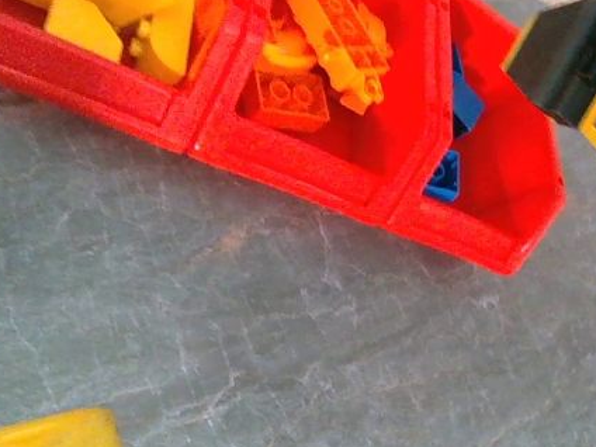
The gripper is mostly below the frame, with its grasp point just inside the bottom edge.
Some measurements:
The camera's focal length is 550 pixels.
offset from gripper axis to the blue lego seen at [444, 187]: 4 centimeters right, then 6 centimeters down
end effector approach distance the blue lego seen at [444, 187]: 27 centimeters
